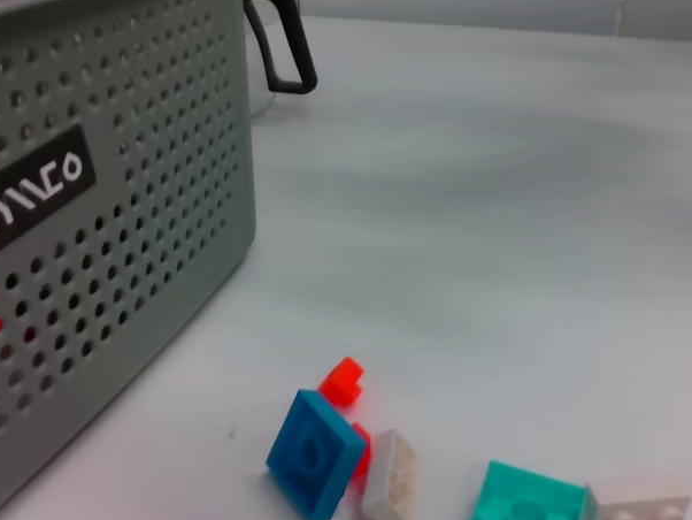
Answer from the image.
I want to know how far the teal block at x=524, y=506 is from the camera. 8.9 inches
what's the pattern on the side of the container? rows of small round holes
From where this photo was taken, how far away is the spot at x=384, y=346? 12.4 inches
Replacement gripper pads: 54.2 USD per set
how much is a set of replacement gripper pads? A set costs 54.2 USD.
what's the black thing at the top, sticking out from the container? It's the container's black handle.
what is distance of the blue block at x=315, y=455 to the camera 9.3 inches
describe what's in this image A grey-green perforated bin with a black handle stands on a white surface, with a few red, blue, white and teal toy bricks near the bottom edge.
